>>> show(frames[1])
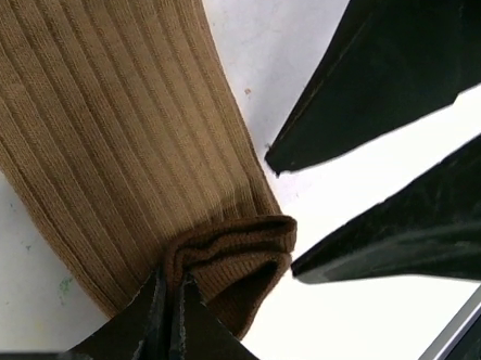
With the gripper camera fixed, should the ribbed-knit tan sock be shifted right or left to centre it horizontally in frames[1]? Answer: Right
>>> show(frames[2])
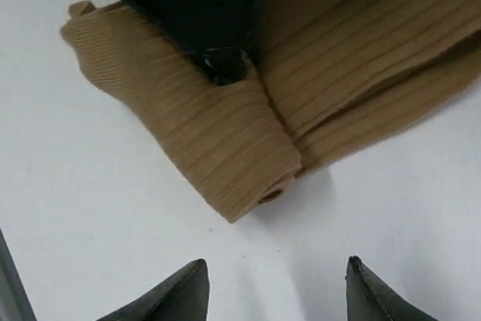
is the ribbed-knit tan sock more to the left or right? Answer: Right
